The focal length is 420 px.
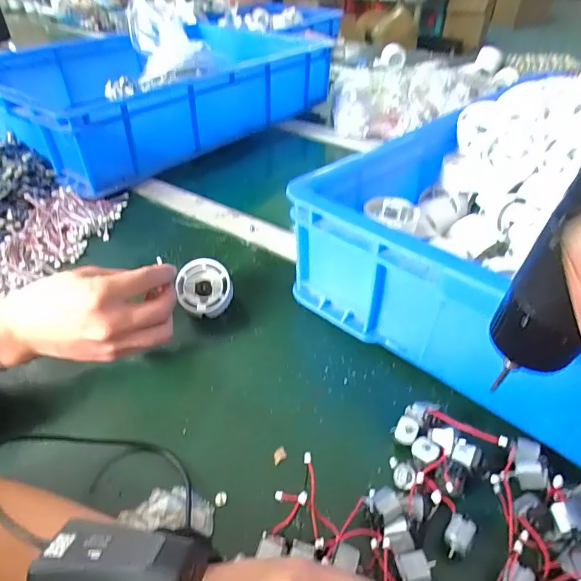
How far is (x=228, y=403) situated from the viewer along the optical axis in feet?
1.210

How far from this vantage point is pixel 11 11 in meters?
2.026

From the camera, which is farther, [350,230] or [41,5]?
[41,5]

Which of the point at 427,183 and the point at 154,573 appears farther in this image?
the point at 427,183

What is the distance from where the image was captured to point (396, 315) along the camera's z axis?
13.90 inches

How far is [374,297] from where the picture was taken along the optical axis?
0.357 meters

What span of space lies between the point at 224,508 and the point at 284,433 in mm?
70

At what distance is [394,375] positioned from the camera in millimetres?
383

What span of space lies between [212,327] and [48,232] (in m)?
0.280

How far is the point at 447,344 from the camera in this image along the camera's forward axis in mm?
328

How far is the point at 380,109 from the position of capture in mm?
761

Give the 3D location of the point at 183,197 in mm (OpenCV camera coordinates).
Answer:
(-157, -136, 622)

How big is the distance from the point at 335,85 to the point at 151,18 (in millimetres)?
390

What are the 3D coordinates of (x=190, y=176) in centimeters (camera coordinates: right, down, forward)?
(-16.3, -18.5, 68.8)

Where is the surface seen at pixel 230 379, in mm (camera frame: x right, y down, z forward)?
(-55, 81, 385)

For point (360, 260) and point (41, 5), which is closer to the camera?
point (360, 260)

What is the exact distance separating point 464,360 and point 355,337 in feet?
0.325

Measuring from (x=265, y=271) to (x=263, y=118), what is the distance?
465mm

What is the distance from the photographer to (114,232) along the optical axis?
56.0 cm

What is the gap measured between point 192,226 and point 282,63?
397mm

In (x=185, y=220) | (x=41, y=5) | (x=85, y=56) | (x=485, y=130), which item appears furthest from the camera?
(x=41, y=5)

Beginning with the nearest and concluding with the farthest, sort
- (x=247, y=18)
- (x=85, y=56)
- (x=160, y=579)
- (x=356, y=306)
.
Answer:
1. (x=160, y=579)
2. (x=356, y=306)
3. (x=85, y=56)
4. (x=247, y=18)

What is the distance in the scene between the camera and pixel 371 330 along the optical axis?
1.248 feet
